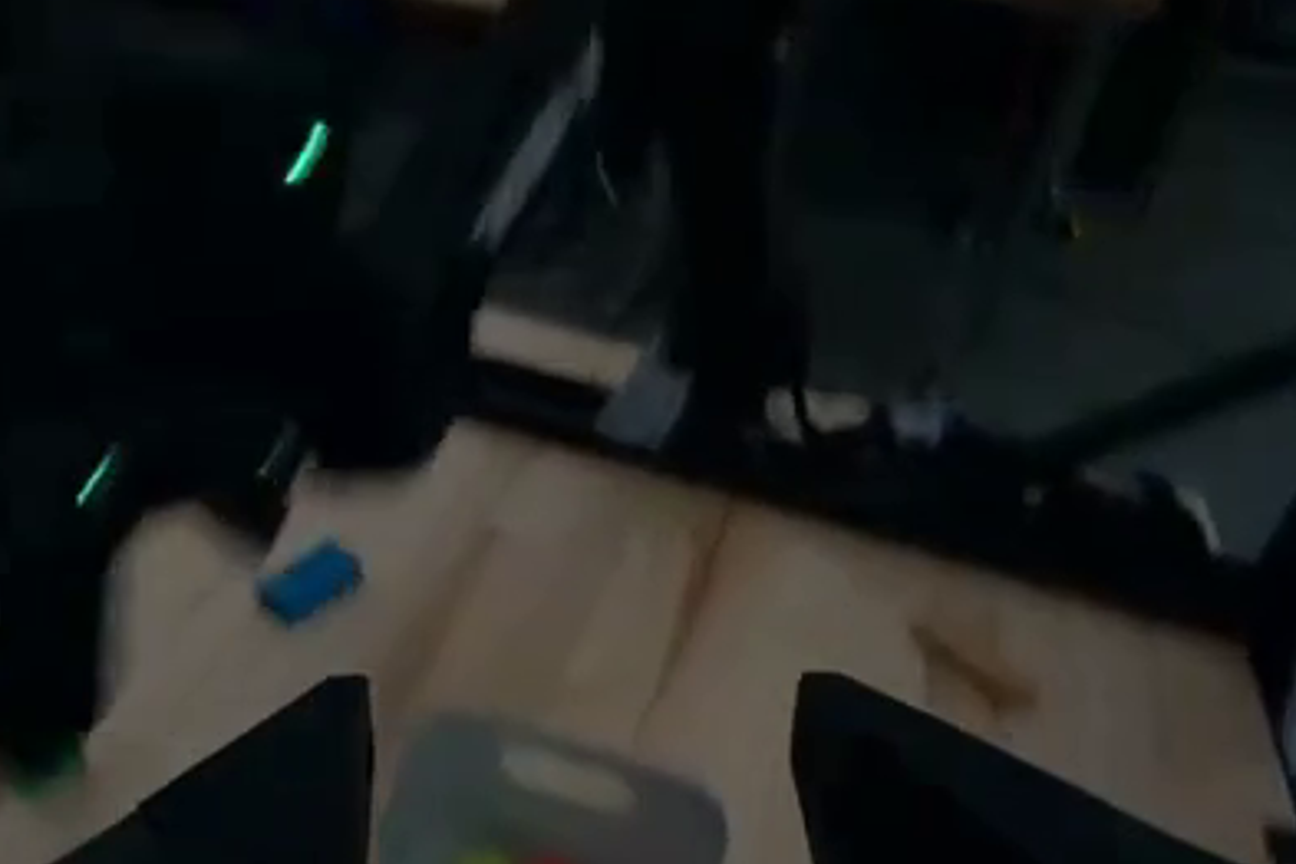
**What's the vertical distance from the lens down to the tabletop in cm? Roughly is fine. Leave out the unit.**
40

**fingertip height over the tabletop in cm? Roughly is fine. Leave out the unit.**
32

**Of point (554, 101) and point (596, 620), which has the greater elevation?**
point (554, 101)

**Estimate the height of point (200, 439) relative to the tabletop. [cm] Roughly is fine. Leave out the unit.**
25

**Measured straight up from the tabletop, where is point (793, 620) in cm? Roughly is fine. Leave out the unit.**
0

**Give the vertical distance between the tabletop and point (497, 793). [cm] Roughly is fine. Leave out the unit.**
4

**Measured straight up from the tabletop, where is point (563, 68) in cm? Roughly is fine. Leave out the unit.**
32

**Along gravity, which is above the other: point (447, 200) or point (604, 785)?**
point (447, 200)

